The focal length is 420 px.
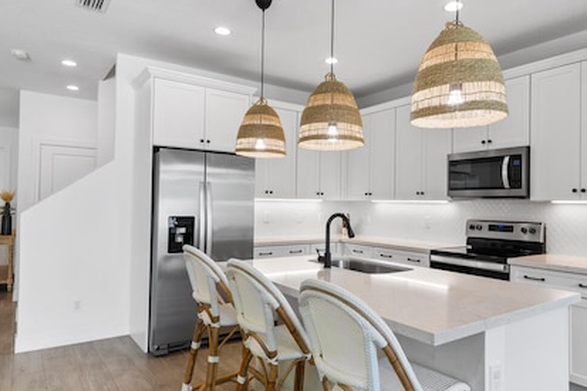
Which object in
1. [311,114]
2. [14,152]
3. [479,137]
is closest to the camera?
[311,114]

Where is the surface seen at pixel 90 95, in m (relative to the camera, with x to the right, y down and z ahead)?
(-2.84, -1.41, 6.18)

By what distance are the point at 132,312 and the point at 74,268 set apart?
0.69m

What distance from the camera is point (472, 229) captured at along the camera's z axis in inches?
158

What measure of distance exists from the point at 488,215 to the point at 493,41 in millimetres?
1618

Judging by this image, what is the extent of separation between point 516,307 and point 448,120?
849 millimetres

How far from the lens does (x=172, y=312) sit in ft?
12.8

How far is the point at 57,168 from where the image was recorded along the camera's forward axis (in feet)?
20.3

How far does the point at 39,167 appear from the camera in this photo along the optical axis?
6068 millimetres

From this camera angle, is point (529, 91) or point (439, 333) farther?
point (529, 91)

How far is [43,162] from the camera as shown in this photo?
20.0 feet

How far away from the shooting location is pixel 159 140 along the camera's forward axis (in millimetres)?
3959

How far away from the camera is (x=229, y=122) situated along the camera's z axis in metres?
4.32

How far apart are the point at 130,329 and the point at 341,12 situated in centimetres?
360

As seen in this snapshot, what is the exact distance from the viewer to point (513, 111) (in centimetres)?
347

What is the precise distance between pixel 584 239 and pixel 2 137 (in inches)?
377

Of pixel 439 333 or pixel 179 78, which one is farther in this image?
pixel 179 78

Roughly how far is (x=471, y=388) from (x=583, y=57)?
2.78m

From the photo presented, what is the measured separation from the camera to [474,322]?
1342 mm

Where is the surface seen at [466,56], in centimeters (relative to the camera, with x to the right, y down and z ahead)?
(62, -50, 144)

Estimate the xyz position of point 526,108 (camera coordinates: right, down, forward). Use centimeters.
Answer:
(197, -73, 338)

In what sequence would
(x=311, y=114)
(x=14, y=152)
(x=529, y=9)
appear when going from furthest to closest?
(x=14, y=152) > (x=529, y=9) > (x=311, y=114)

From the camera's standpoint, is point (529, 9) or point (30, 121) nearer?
point (529, 9)
